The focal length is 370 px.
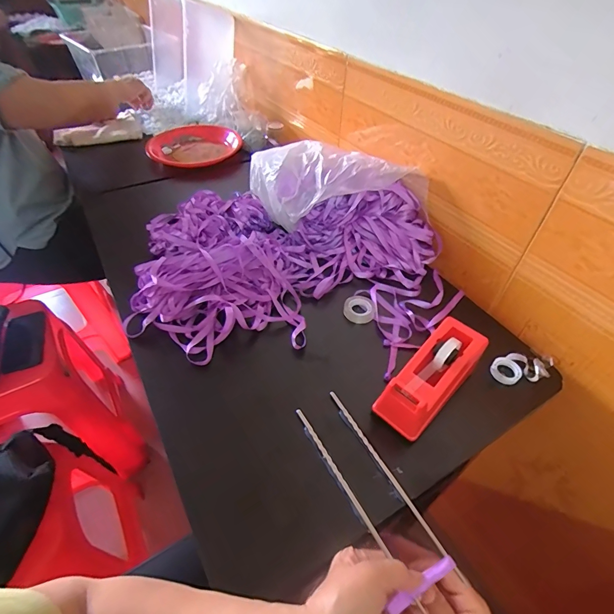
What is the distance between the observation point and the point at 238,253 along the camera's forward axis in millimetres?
595

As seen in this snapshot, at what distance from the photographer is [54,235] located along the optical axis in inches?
40.49

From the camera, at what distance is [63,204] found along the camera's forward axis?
3.471 ft

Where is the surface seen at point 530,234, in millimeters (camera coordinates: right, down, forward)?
(310, -101, 513)

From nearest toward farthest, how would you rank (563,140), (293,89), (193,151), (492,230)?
(563,140), (492,230), (193,151), (293,89)

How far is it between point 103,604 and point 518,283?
616mm

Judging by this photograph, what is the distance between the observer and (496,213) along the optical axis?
54.6 centimetres

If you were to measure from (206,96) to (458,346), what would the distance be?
1.01 metres

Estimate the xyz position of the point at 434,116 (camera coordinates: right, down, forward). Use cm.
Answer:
(20.1, -30.1, 58.4)

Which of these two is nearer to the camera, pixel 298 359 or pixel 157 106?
pixel 298 359

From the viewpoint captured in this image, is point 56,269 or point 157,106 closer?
point 56,269

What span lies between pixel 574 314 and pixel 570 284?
46mm

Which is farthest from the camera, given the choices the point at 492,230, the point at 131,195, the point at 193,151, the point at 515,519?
the point at 193,151

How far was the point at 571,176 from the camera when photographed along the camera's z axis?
44.7 cm

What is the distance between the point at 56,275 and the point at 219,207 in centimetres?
69.4

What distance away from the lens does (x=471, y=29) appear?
3.995 ft

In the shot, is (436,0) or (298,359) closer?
(298,359)

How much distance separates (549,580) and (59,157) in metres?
1.60

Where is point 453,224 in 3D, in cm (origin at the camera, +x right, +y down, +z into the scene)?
(25.2, -14.3, 63.5)

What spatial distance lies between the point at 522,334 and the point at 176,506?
1.18 m

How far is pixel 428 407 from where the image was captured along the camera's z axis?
1.341ft

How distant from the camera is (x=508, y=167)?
1.658 ft

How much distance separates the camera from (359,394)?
0.48m
